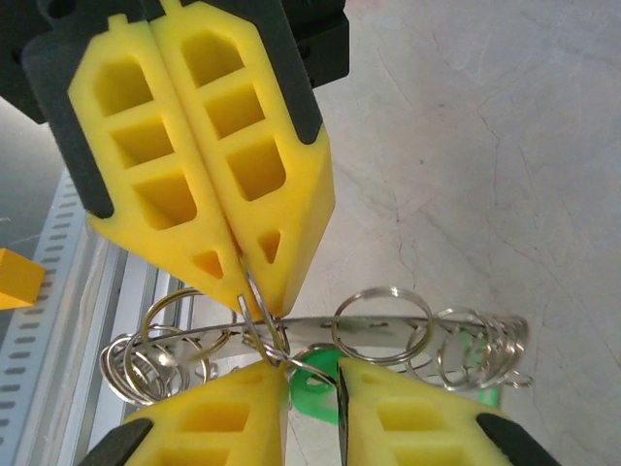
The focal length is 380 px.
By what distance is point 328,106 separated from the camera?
337 mm

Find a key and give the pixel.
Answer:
(316, 396)

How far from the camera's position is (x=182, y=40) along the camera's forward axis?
7.3 centimetres

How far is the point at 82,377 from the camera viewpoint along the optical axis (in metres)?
0.261

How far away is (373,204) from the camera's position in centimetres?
28.2

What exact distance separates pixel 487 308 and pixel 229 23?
0.723ft

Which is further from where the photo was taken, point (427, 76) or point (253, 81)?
point (427, 76)

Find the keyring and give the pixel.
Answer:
(388,329)

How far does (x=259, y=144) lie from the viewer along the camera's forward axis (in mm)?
74

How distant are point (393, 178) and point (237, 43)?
23.0cm

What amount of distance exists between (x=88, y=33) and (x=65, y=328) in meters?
0.270

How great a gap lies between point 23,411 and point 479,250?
1.068 ft

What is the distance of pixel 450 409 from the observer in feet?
0.214

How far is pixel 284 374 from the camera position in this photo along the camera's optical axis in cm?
8.7

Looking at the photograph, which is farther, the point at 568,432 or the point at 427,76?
the point at 427,76

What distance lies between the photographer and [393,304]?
24.4cm

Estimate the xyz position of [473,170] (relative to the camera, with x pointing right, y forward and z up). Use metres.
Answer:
(0.123, 0.279, 0.047)

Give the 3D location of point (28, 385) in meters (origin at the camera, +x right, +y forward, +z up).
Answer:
(-0.195, 0.265, -0.107)

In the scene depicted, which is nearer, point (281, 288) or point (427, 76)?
point (281, 288)
